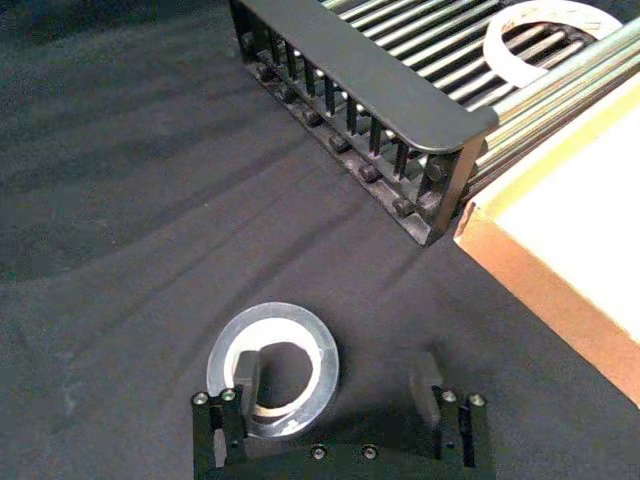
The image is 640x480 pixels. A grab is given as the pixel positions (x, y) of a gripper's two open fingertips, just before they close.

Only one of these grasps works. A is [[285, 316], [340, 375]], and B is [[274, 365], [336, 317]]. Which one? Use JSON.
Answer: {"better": "B", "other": "too_narrow"}

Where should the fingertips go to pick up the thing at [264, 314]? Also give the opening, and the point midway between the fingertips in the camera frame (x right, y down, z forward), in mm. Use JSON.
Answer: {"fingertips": [[276, 369], [345, 321]], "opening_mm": 41, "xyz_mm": [-5, 49, 193]}

